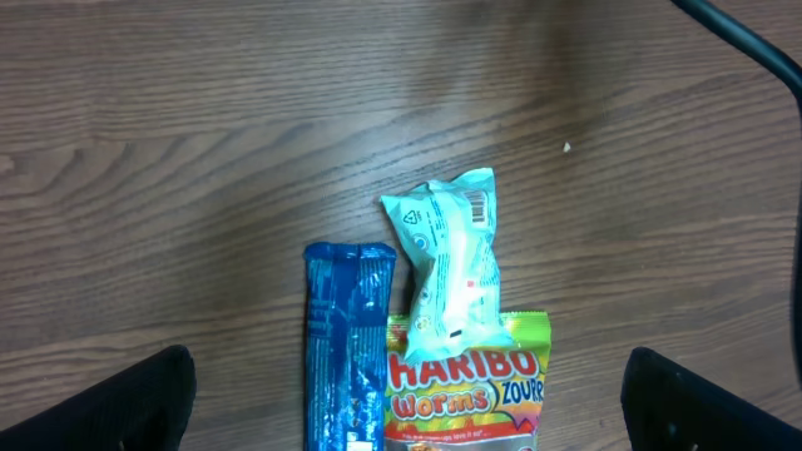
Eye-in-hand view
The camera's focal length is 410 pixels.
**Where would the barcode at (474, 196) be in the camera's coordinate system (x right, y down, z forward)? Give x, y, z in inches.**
1.9, -0.8, 10.9

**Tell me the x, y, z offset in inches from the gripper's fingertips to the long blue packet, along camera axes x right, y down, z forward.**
-1.4, -0.2, 7.0

